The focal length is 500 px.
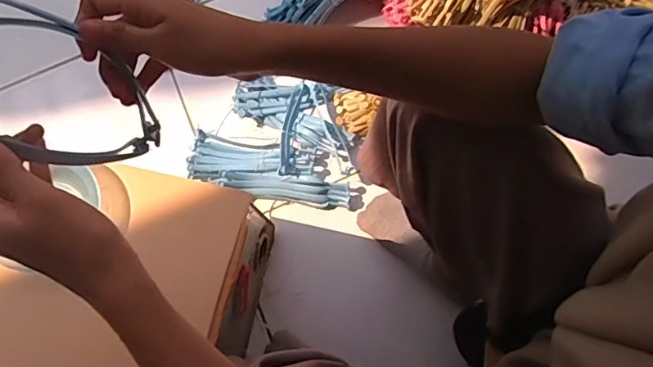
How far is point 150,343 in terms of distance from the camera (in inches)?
11.01

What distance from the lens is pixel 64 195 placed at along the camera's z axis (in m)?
0.276

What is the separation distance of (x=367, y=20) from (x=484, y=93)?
521mm

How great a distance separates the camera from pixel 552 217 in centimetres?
42.1

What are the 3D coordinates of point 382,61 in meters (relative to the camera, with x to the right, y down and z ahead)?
(0.038, -0.083, 0.339)

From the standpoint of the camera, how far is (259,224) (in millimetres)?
677

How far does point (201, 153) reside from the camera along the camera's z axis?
79.4cm

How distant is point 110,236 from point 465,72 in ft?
0.821

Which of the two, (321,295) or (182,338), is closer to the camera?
(182,338)

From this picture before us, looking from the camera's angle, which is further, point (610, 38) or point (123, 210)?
point (123, 210)

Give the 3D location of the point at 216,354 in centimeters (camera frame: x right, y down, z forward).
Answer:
(-6.5, 10.1, 29.7)

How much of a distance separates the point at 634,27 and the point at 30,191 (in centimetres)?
35.0

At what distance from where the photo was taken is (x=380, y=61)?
339mm

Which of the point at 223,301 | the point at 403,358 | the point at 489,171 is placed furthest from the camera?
the point at 403,358

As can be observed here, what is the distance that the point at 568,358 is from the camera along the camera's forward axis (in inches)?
10.46

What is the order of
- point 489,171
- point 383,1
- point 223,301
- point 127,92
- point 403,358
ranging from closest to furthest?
point 127,92
point 489,171
point 223,301
point 403,358
point 383,1

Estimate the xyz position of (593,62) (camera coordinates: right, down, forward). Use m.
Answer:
(0.159, -0.072, 0.300)

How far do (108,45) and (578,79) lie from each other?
0.294m

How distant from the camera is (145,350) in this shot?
0.909 ft

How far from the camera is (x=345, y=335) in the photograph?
71.8 centimetres

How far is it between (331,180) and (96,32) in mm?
488

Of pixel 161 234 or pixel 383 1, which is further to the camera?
pixel 383 1

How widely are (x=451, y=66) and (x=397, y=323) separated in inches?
18.40
